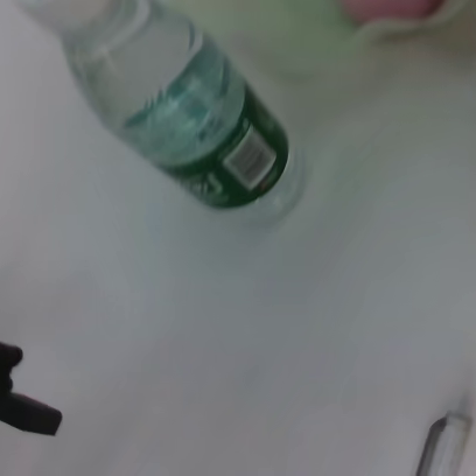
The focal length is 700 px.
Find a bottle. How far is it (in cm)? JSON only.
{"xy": [158, 82], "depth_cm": 27.4}
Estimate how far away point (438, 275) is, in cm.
33.2
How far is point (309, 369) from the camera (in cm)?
33.2
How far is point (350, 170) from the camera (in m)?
0.372
